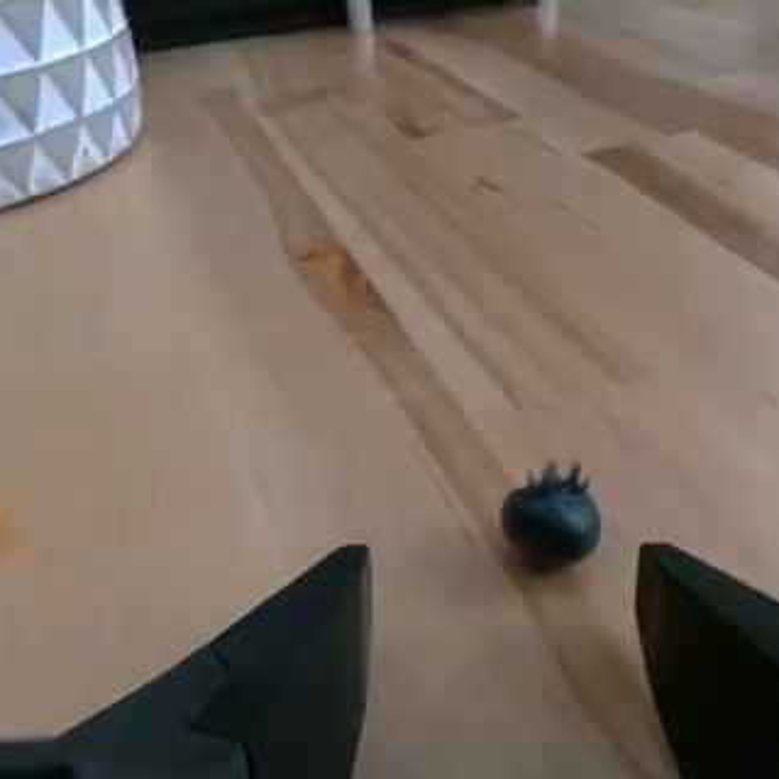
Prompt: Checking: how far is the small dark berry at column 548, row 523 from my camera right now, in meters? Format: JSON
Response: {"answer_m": 0.114}

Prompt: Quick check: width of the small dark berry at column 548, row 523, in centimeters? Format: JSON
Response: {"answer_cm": 1.4}

